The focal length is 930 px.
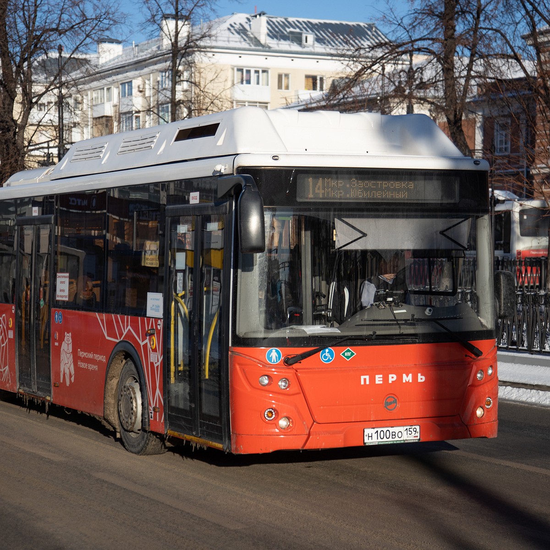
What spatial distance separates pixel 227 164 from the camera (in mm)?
7605

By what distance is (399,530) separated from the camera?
6168 millimetres

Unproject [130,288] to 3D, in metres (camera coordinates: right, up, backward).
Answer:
(-1.41, -0.13, -9.09)

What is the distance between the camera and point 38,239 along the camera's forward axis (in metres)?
11.1

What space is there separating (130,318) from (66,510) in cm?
258

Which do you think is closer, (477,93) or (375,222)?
(375,222)

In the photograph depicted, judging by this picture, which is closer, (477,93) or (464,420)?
(464,420)

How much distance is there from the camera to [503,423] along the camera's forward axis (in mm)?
11086

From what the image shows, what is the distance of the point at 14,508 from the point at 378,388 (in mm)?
2963

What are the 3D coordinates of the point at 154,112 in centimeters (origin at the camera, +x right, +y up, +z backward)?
(-332, 447, -2567)

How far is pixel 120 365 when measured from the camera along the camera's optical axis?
9375 millimetres

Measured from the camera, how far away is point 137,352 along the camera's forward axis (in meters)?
8.87

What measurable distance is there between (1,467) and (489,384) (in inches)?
173

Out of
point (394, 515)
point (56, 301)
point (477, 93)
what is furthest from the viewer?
point (477, 93)

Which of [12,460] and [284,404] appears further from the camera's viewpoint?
[12,460]

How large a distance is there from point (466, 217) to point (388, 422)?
1852 millimetres

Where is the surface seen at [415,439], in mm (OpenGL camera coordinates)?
(1158, -1354, -7648)

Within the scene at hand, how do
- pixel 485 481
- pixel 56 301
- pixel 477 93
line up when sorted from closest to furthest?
pixel 485 481
pixel 56 301
pixel 477 93

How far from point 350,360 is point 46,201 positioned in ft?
16.4

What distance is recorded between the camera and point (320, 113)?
8352 mm

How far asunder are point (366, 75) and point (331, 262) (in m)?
15.8

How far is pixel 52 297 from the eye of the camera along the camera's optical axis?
35.1ft

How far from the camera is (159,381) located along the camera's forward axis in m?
8.52
